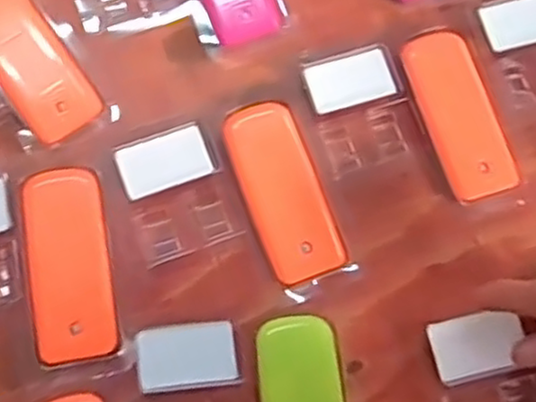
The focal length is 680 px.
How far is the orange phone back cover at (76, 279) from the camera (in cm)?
38.4
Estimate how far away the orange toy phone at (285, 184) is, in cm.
40.5
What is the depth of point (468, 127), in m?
0.416
